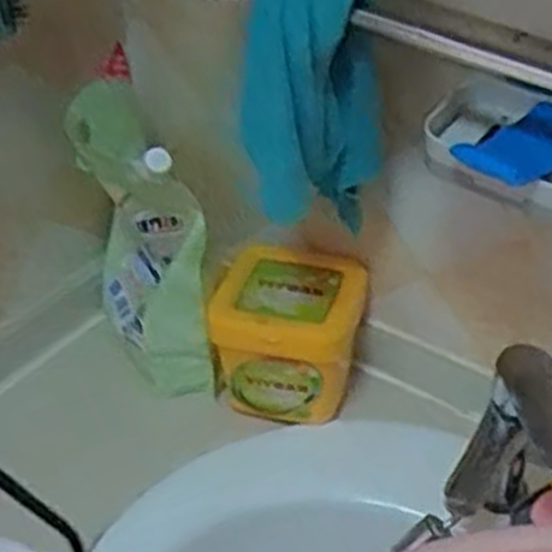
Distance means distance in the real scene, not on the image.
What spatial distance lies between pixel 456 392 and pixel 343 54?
1.198 ft

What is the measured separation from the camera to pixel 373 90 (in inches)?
25.43

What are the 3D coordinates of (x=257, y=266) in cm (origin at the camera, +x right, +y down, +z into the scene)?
(-1.4, -0.8, 82.7)

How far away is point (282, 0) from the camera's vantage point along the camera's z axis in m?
0.60

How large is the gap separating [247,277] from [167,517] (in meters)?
0.21

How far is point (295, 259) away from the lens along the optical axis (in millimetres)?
829

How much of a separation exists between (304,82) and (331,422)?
1.076 feet

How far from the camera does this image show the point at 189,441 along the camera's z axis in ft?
2.89

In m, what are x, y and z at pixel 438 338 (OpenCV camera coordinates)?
(0.145, 0.056, 0.836)

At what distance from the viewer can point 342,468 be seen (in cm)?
78.1

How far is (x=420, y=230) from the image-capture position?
2.578 ft

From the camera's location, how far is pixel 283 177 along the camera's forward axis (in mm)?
653

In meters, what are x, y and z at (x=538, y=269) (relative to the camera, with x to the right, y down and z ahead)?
(0.206, -0.005, 0.727)

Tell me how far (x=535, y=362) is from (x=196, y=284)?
0.28 metres

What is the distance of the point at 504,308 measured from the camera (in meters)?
0.77

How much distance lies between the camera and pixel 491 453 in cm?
68.2

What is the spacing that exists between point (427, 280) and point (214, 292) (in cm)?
18.0

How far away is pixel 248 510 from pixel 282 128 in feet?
1.04
